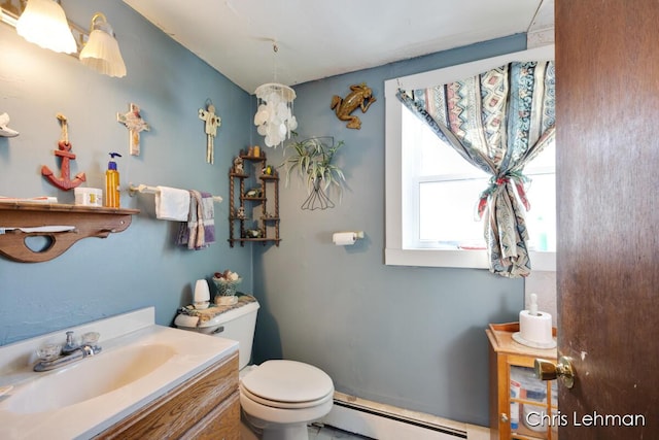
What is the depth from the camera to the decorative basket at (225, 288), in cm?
147.5
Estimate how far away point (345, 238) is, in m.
1.582
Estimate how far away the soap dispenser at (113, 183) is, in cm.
103.8
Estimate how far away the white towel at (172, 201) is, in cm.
121.2
